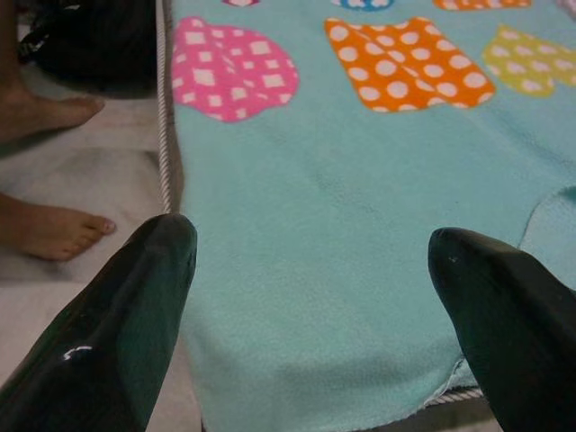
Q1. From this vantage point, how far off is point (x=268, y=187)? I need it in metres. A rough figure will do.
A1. It's 0.26 m away.

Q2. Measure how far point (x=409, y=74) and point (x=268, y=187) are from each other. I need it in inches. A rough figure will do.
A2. ~8 in

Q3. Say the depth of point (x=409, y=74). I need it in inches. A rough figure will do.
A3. It's 14 in away.

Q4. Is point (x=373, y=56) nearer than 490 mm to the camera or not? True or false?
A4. True.

